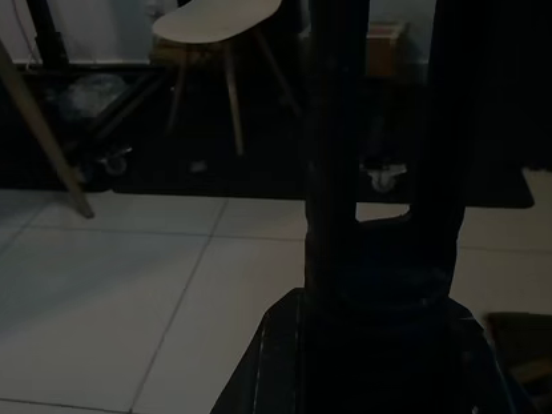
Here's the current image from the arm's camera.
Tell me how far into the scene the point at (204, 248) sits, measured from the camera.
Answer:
137.0 centimeters
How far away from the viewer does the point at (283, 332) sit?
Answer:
7.9 centimeters
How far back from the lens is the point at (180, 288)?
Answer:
125.3 centimeters
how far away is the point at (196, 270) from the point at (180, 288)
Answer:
6.4 centimeters
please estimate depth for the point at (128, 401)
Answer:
99.9 centimeters
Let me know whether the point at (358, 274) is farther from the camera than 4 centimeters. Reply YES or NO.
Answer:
YES
